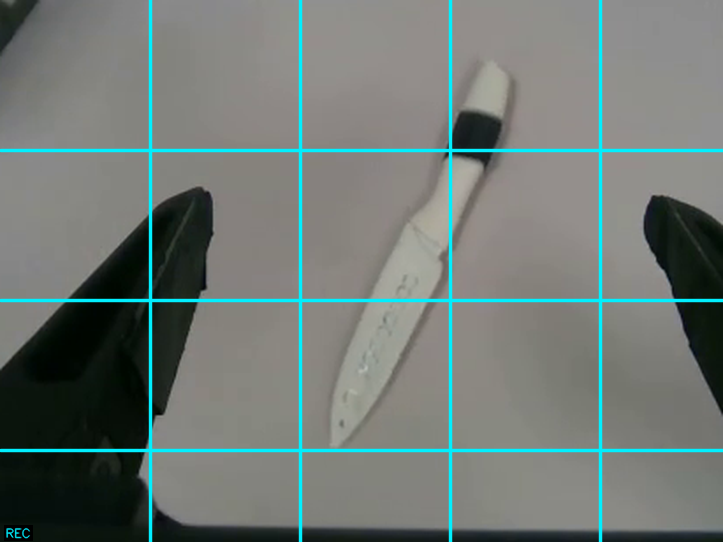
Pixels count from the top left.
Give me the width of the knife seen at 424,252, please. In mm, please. 30
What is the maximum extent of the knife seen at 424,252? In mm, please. 223
